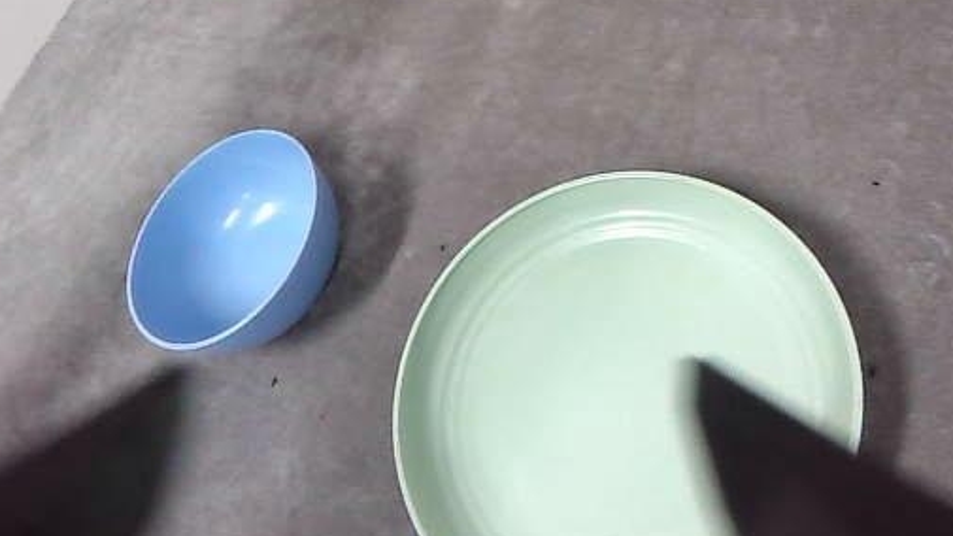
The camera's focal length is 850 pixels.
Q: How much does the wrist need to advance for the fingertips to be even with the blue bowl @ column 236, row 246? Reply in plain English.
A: 37.0 centimetres along the approach axis.
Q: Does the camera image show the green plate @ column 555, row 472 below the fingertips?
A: Yes.
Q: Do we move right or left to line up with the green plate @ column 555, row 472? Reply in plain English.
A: It's right for the green plate @ column 555, row 472.
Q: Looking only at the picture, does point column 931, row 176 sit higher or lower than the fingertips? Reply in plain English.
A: In the picture, point column 931, row 176 appears higher than the fingertips.
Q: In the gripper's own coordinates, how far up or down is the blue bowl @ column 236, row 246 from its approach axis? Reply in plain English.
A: Go 15.4 centimetres down.
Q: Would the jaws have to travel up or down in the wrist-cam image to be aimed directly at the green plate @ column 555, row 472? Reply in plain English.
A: The answer is down.
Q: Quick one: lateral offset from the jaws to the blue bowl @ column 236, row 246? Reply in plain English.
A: About 12.4 centimetres left.
